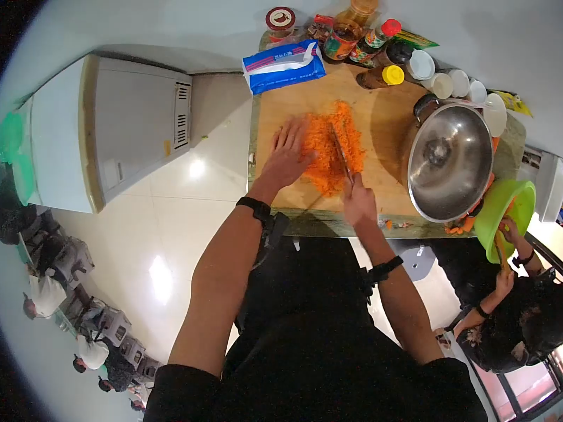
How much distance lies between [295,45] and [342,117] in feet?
0.693

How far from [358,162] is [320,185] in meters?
0.116

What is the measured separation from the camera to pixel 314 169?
52.3 centimetres

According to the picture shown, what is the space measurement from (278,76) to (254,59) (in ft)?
0.231

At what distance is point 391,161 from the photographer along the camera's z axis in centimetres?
54.5

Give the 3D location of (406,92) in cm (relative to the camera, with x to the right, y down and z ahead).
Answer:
(32.5, -32.1, 44.3)

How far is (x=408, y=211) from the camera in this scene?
0.627m

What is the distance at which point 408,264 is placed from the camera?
1.117 metres

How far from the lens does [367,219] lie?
1.499ft

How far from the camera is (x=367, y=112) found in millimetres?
486

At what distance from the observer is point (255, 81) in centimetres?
40.9

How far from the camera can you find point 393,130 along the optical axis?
1.643ft

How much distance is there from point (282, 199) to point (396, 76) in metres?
0.421

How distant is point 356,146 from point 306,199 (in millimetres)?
197

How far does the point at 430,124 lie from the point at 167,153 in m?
1.148

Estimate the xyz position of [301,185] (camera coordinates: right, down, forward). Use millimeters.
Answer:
(52, -66, 562)

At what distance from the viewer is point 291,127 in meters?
0.497

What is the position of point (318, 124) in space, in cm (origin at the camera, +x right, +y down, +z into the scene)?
(8.8, -21.5, 49.9)
